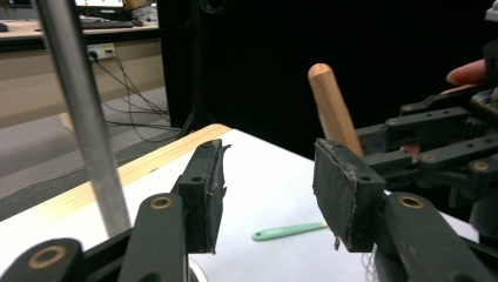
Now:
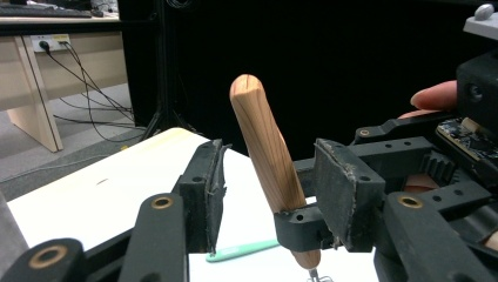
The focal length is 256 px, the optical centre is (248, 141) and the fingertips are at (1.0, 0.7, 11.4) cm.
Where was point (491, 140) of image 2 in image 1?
out of view
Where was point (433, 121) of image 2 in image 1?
[470, 94]
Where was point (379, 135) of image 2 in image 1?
[421, 108]
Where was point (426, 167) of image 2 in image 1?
[464, 130]
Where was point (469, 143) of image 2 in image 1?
out of view
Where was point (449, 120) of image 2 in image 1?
[483, 91]
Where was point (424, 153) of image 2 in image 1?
[461, 118]
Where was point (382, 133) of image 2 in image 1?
[423, 107]
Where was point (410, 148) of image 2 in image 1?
[448, 115]
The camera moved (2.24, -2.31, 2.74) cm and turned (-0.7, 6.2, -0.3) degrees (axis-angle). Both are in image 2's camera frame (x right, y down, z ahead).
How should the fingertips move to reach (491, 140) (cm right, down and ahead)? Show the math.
Same point in image 1: out of view, so can't triangulate
Estimated depth ≈ 12.2 cm
Right of the camera = (x − centre x) × depth ÷ focal length = (491 − 248) × 12.2 ÷ 256 = 11.6 cm
Down from the camera = (y − centre y) × depth ÷ focal length = (140 − 141) × 12.2 ÷ 256 = 0.0 cm
Offset = (right, down, depth) − fingertips = (11.6, 0.0, 12.2) − (1.0, 0.7, 11.4) = (10.6, -0.7, 0.8) cm
Between the fingers? no
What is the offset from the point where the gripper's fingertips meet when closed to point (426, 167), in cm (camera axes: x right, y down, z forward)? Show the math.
Same point in image 1: (464, 130)
Lens distortion: small
Corrected for the turn = (464, 130) rotated by (0.7, -6.2, 0.3) degrees = (421, 129)
Disparity in y = 129 − 167 = -38 px
Pixels from centre = 129 − 141 = -12 px
Depth = (focal length × move down − pixels from centre × move ahead) ÷ disparity = (256 × (-2.31) − (-12) × 2.74) ÷ (-38) = (-591.36 − (-32.88)) ÷ (-38) = -558.48 ÷ (-38) = 14.7 cm
Right of the camera ≈ 10.4 cm
Down from the camera ≈ 1.5 cm
Offset = (right, down, depth) − fingertips = (10.4, 1.5, 14.7) − (1.0, 0.7, 11.4) = (9.4, 0.8, 3.3) cm
Between the fingers? no
